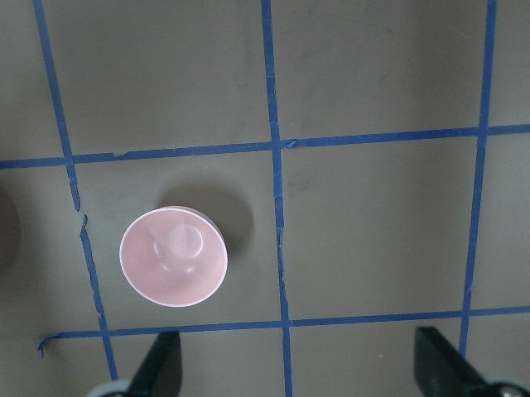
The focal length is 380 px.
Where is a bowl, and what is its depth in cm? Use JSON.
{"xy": [174, 256], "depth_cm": 48.1}
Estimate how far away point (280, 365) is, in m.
0.529
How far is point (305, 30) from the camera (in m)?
0.409
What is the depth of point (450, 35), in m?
0.409
